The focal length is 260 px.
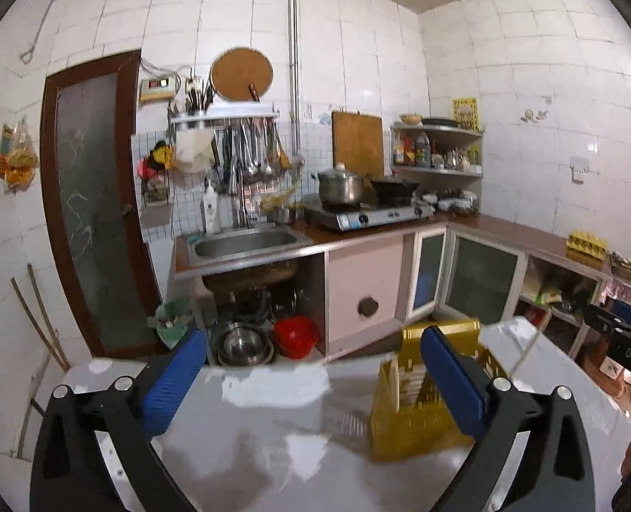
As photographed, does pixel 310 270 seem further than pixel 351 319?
No

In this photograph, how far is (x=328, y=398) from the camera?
362 millimetres

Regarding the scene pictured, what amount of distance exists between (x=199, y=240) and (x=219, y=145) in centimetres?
51.7

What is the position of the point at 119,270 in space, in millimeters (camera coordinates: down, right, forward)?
(85, -1128, 1197)

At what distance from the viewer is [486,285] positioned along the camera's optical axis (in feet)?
4.35

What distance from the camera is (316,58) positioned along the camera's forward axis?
1354 mm

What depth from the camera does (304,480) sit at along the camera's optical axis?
0.23m

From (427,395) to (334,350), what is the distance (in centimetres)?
110.9

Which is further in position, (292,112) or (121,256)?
(292,112)

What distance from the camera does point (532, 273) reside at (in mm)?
1080

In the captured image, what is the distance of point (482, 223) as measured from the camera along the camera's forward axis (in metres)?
1.47

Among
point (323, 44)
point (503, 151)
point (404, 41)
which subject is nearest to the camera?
point (323, 44)

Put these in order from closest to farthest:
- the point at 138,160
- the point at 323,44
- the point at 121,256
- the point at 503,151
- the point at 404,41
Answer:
the point at 138,160
the point at 121,256
the point at 323,44
the point at 503,151
the point at 404,41

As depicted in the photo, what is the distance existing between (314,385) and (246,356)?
929mm

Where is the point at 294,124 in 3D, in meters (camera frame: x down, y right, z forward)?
(-0.789, -0.122, 1.426)

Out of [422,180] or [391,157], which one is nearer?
[391,157]

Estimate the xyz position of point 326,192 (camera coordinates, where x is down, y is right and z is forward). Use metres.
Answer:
(-0.327, 0.059, 1.311)

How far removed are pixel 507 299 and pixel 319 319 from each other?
1.08 metres

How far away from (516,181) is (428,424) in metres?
1.96

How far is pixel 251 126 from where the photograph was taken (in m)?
1.27

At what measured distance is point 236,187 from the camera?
3.522ft

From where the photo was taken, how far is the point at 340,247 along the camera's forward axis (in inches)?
44.09

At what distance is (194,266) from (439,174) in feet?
6.65
